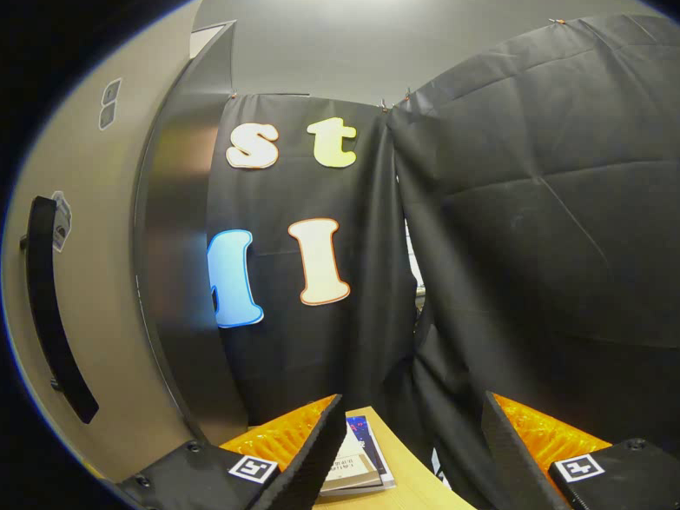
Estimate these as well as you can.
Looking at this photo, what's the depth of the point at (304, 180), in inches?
approximately 39 in
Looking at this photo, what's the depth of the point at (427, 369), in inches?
approximately 34 in
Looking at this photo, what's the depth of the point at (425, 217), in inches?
approximately 36 in
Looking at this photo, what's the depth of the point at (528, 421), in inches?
approximately 3 in
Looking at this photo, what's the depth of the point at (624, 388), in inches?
approximately 10 in
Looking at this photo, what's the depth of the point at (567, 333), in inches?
approximately 16 in
